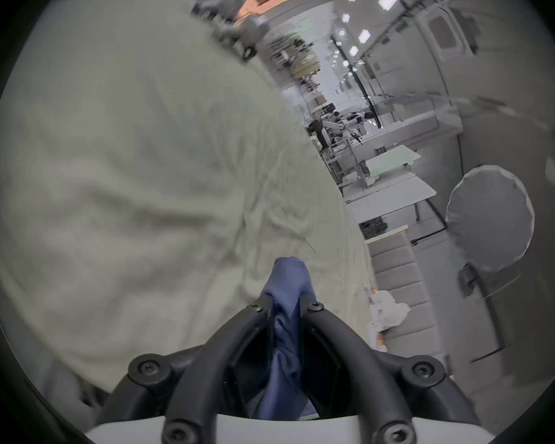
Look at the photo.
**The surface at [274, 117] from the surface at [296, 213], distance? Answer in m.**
0.327 m

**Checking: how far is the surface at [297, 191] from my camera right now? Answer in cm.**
43.8 cm

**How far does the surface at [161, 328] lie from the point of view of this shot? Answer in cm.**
10.6 cm

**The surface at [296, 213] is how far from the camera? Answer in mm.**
387 mm

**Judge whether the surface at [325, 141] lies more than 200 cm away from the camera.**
yes

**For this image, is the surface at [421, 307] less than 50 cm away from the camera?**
no

